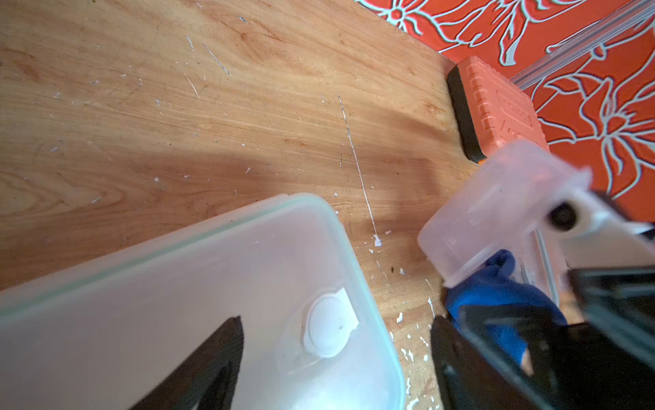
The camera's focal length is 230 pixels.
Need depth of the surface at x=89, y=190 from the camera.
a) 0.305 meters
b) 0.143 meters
b)
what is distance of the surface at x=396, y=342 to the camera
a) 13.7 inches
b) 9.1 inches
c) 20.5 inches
b)
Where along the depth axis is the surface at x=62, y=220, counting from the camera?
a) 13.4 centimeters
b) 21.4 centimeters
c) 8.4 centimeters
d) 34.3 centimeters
a)
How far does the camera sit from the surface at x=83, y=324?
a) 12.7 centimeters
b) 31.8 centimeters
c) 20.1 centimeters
a)
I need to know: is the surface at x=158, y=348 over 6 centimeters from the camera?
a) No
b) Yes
b)
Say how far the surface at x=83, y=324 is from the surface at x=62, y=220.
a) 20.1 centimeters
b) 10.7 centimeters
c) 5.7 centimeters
c)
